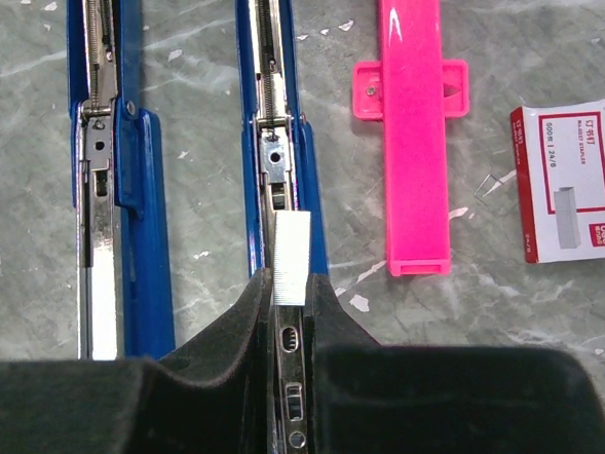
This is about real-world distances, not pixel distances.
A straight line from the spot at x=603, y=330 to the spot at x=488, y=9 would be 6.1in long.
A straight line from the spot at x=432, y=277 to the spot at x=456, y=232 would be 0.9in long.
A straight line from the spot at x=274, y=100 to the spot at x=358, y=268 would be 3.2in long.
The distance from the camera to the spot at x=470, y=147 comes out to 7.9in.
